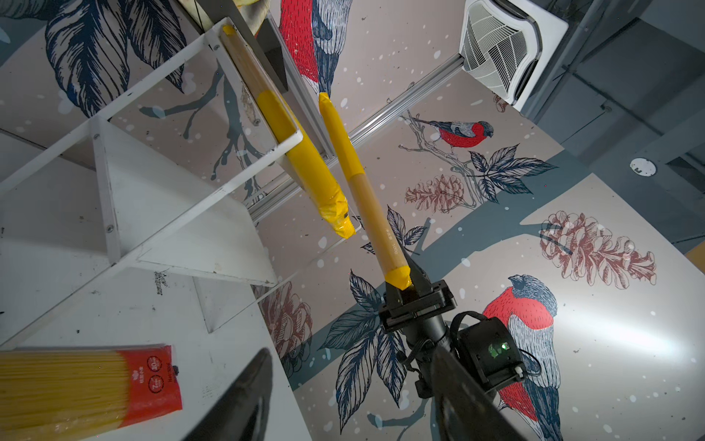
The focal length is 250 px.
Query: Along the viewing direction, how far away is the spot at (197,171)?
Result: 64.4 centimeters from the camera.
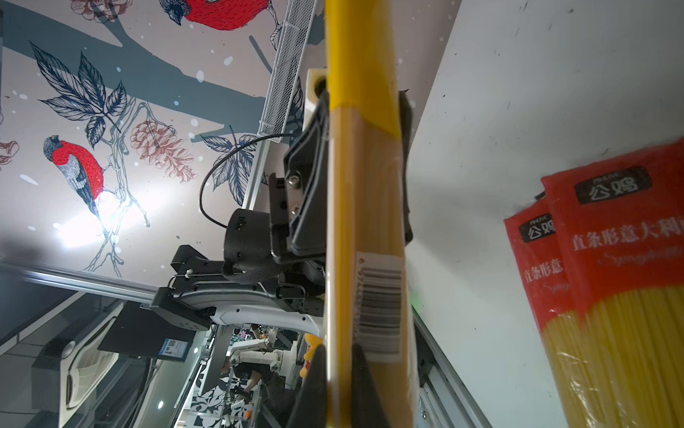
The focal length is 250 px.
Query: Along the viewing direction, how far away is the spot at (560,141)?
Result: 28.4 centimeters from the camera.
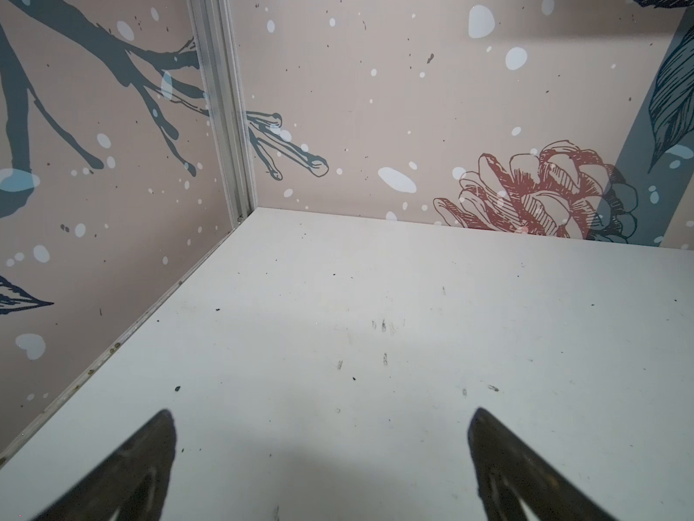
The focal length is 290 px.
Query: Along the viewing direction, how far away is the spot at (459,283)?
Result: 34.8 centimeters from the camera.
